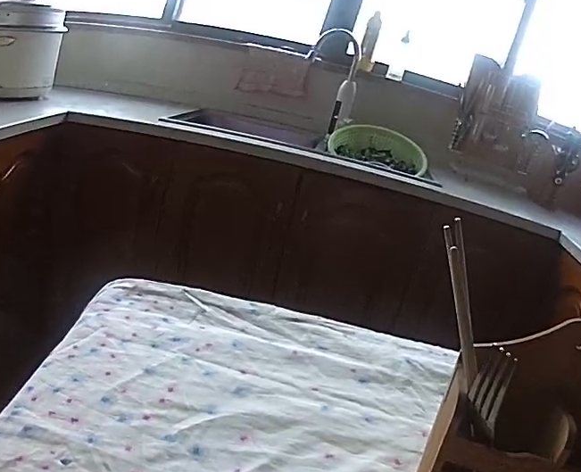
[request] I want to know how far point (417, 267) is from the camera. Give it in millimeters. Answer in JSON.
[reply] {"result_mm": 1453}
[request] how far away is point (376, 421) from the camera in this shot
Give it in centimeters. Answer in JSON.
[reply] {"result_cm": 46.8}
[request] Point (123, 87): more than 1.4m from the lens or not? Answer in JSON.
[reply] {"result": true}
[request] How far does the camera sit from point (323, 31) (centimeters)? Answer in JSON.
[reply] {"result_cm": 201.1}
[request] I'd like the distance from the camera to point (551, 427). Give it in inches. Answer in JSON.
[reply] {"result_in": 11.9}
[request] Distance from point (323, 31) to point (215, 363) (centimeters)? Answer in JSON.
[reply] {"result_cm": 175.7}
